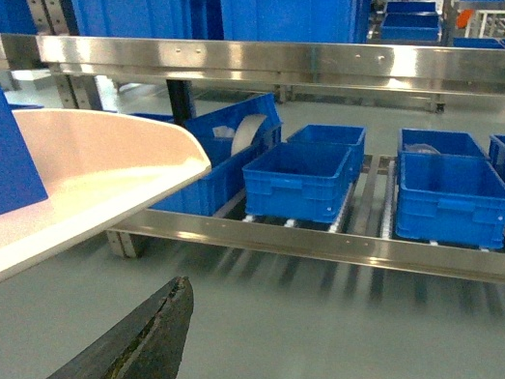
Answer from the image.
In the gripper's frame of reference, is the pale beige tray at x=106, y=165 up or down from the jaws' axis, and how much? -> 0.055 metres down
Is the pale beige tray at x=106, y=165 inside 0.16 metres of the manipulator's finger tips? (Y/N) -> N
